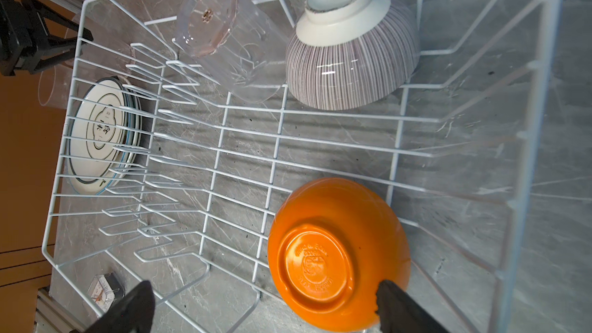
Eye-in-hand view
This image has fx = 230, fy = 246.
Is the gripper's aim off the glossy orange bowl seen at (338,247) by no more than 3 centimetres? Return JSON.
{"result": false}
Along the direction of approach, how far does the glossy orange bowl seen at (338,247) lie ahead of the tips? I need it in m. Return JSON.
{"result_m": 0.049}
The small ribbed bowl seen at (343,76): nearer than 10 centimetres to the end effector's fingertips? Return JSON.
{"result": false}
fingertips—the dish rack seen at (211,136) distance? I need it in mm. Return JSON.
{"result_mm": 261}
